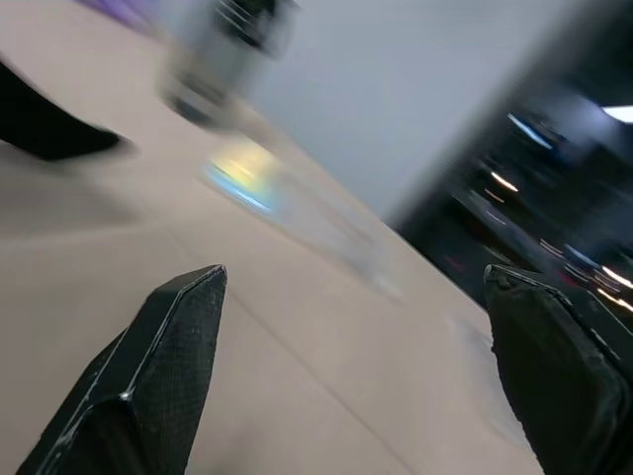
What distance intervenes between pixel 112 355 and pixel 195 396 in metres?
0.023

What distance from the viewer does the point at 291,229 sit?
412mm

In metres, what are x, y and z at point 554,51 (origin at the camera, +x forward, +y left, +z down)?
(0.840, -0.529, -0.403)

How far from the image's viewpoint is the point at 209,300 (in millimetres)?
92

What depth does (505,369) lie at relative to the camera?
3.50 inches

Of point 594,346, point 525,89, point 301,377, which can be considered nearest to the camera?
point 594,346

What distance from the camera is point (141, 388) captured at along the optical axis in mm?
59

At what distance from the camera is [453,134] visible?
2.917 feet

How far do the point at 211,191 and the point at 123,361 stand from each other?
0.330 m

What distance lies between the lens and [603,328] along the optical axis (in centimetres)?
6.5

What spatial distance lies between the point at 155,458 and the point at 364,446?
215mm

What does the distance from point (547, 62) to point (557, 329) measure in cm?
99.6

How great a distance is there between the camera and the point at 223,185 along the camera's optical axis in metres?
0.402

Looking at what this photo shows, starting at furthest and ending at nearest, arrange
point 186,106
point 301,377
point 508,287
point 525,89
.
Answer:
point 525,89 > point 186,106 > point 301,377 > point 508,287

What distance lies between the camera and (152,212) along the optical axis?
0.983ft

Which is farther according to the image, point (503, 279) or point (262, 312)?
point (262, 312)

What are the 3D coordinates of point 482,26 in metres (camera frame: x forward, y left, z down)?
(0.833, -0.368, -0.455)

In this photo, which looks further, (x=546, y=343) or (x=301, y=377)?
(x=301, y=377)

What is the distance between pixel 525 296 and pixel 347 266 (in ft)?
1.136

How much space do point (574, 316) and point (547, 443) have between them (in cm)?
2.5

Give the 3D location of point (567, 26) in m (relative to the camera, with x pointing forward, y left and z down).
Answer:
(0.815, -0.540, -0.446)

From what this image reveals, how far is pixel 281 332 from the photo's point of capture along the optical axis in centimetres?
28.3

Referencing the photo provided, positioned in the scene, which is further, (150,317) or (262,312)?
(262,312)
